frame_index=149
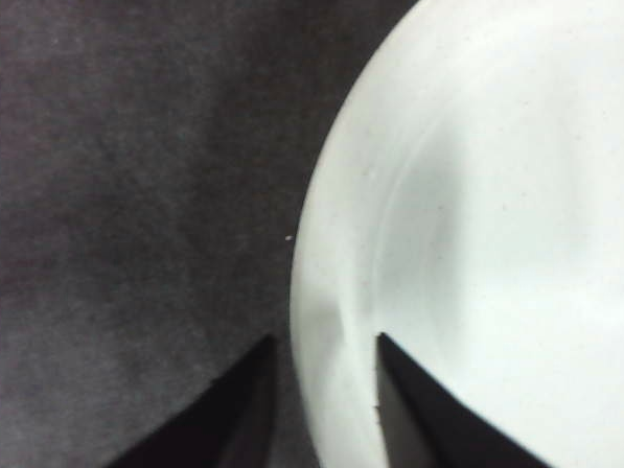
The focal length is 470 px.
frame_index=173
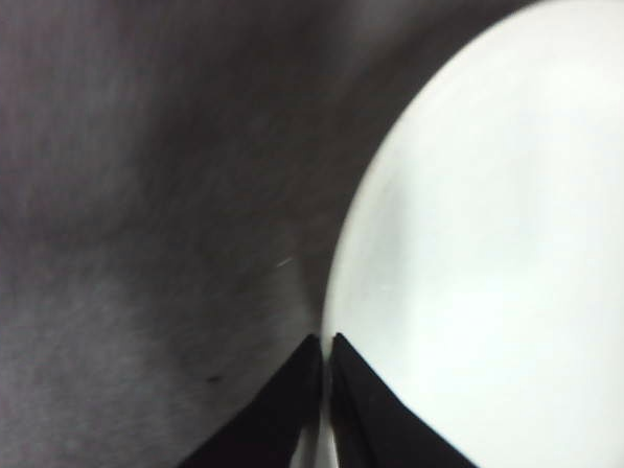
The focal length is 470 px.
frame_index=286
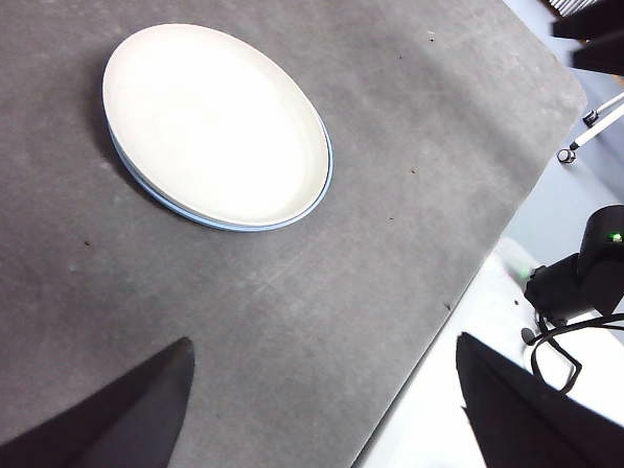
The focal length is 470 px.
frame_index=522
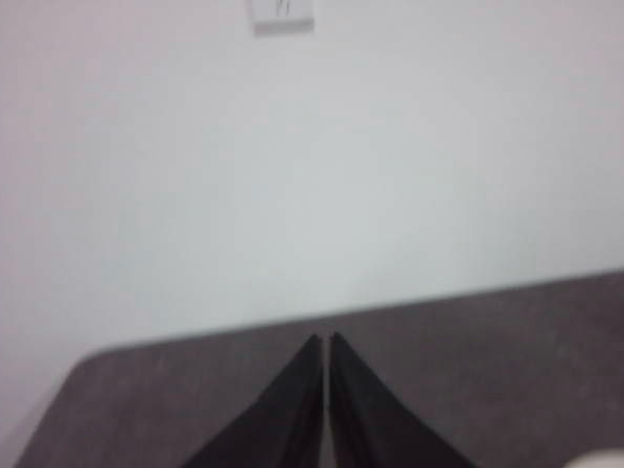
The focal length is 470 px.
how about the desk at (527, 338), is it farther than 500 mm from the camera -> Yes.
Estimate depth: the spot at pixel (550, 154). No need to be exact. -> ~786 mm.
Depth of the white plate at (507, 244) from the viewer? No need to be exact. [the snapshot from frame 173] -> ~145 mm.
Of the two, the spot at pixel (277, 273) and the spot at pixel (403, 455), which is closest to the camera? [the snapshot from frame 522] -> The spot at pixel (403, 455).
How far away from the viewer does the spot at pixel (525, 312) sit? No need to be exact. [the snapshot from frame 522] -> ~758 mm.
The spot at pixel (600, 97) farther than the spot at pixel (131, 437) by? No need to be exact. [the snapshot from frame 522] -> ~203 mm.
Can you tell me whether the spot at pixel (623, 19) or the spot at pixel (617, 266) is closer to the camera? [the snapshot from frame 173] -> The spot at pixel (623, 19).
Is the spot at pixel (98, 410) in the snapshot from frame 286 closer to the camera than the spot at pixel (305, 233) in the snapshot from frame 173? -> Yes.
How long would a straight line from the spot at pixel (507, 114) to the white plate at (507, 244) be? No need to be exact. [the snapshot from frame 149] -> ~38 mm.
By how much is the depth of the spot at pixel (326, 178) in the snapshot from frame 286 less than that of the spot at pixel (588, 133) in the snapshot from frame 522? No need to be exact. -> 332 mm.
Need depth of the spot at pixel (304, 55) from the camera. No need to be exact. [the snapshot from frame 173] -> ~171 mm.
